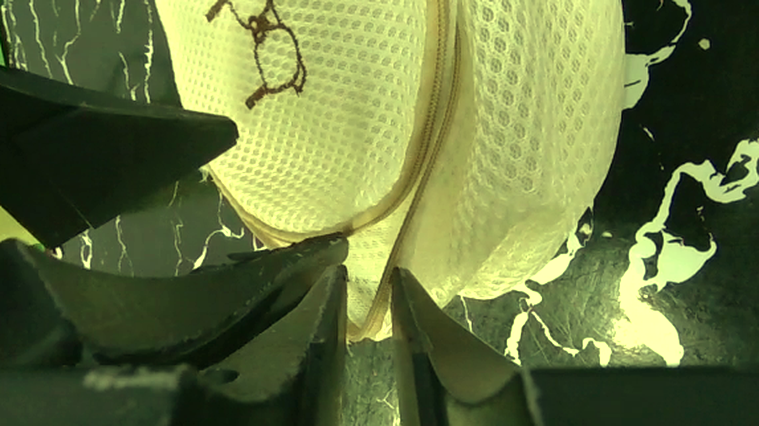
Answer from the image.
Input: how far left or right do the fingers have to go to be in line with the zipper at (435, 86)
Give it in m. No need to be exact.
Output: right 0.02 metres
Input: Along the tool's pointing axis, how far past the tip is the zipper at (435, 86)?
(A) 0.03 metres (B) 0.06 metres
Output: (A)
